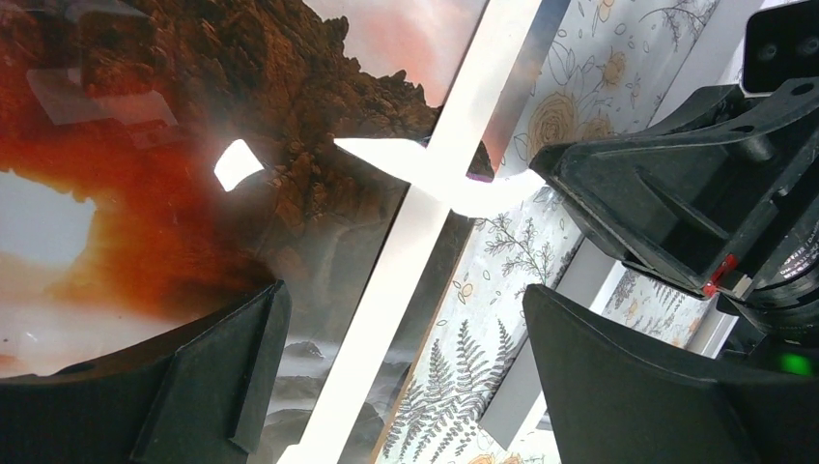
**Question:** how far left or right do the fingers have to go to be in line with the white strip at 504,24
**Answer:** right: 0.040m

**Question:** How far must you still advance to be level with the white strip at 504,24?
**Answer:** 0.094m

